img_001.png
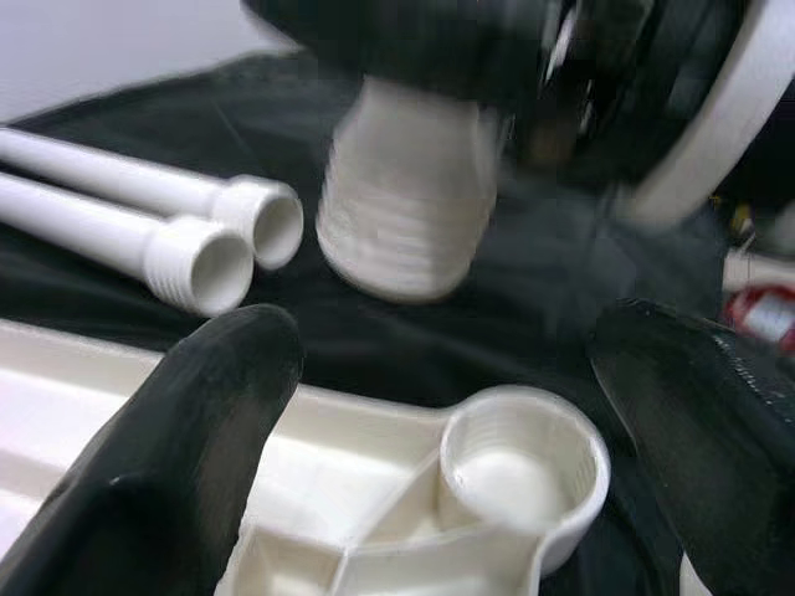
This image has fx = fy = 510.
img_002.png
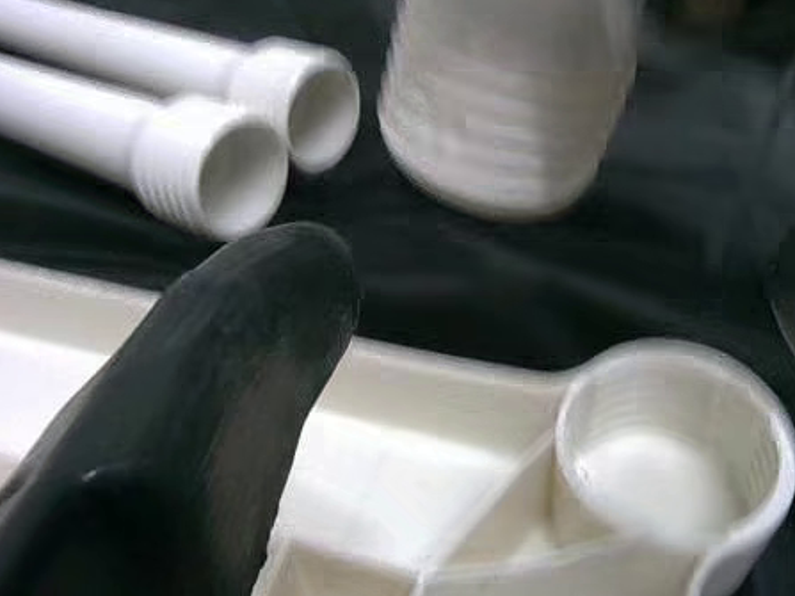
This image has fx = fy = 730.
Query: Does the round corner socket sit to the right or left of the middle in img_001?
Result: left
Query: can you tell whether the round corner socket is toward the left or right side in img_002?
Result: left
